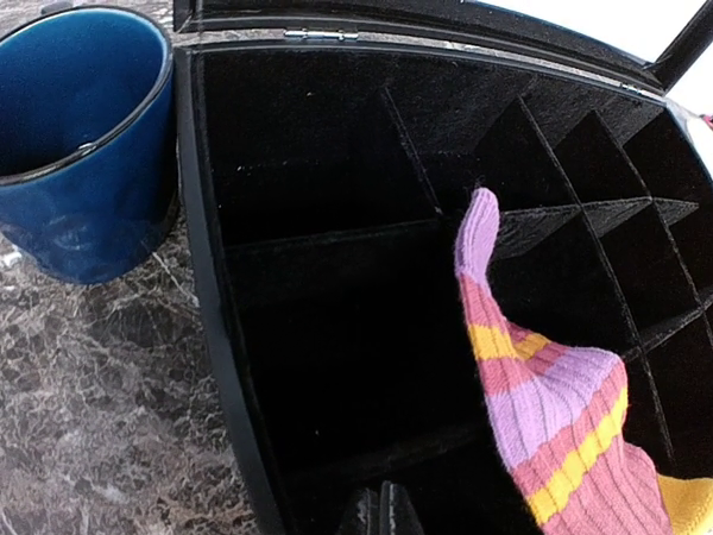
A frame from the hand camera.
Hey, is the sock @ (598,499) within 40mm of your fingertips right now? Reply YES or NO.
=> NO
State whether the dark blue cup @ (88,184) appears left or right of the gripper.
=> left
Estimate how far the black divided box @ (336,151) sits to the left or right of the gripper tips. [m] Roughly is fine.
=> left 0.02m
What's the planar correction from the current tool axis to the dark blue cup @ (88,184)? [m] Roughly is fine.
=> left 0.08m and up 0.07m
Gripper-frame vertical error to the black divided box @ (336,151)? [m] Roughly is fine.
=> up 0.07m
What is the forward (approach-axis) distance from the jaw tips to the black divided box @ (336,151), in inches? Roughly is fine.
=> 6in
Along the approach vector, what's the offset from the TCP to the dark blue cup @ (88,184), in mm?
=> 36mm
